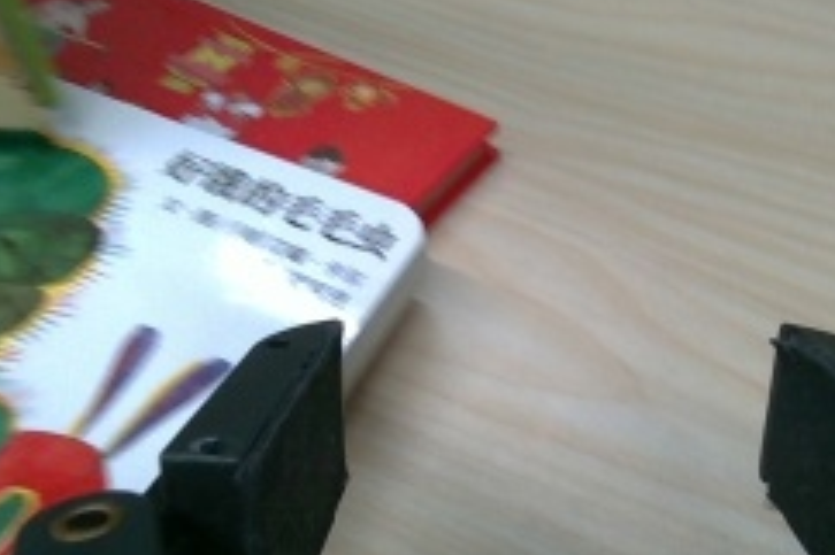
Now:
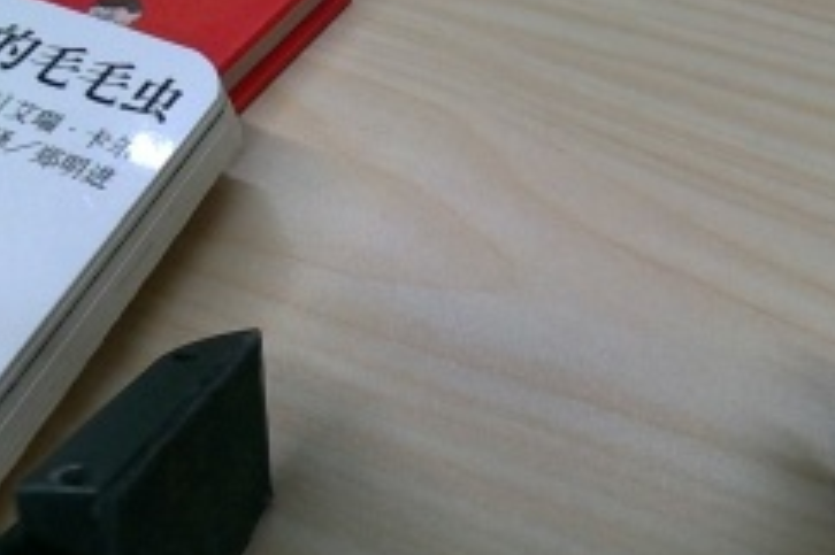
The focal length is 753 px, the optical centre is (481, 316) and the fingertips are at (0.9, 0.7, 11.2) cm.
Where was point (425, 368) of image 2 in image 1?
[571, 461]
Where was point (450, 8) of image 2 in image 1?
[580, 167]
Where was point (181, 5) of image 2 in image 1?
[373, 159]
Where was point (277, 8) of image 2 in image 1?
[447, 164]
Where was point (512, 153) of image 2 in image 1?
[636, 289]
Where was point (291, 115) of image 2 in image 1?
[455, 249]
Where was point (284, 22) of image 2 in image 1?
[450, 174]
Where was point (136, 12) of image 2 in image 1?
[338, 163]
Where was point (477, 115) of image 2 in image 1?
[607, 256]
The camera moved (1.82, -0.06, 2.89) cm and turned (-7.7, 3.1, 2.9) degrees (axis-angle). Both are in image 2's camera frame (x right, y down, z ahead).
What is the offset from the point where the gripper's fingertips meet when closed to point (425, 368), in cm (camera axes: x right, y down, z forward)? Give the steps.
In image 1: (571, 461)
Lens distortion: small
Corrected for the turn = (571, 461) rotated by (7.7, -3.1, -2.9) degrees = (533, 354)
Disparity in x = 533 - 425 = 108 px
Pixels from centre = 533 - 481 = 52 px
Depth = (focal length * move right - pixels from centre * move ahead) / disparity = (753 * 1.82 - 52 * 2.89) / 108 = (1370.46 - 150.28) / 108 = 1220.18 / 108 = 11.3 cm
Right of the camera = (x - centre x) * depth / focal length = (425 - 481) * 11.3 / 753 = -0.8 cm
Down from the camera = (y - centre y) * depth / focal length = (368 - 316) * 11.3 / 753 = 0.8 cm
From the fingertips = (right, down, depth) - fingertips = (-0.8, 0.8, 11.3) - (0.9, 0.7, 11.2) = (-1.7, 0.1, 0.1) cm
Is that point where the fingertips would close? yes
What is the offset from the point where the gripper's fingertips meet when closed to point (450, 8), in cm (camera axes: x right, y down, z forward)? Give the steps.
In image 1: (580, 167)
Lens distortion: small
Corrected for the turn = (580, 167) rotated by (7.7, -3.1, -2.9) degrees = (531, 55)
Disparity in x = 531 - 450 = 81 px
Pixels from centre = 531 - 481 = 50 px
Depth = (focal length * move right - pixels from centre * move ahead) / disparity = (753 * 1.82 - 50 * 2.89) / 81 = (1370.46 - 144.5) / 81 = 1225.96 / 81 = 15.1 cm
Right of the camera = (x - centre x) * depth / focal length = (450 - 481) * 15.1 / 753 = -0.6 cm
Down from the camera = (y - centre y) * depth / focal length = (8 - 316) * 15.1 / 753 = -6.2 cm
From the fingertips = (right, down, depth) - fingertips = (-0.6, -6.2, 15.1) - (0.9, 0.7, 11.2) = (-1.5, -6.9, 3.9) cm
Is that point where the fingertips would close? no
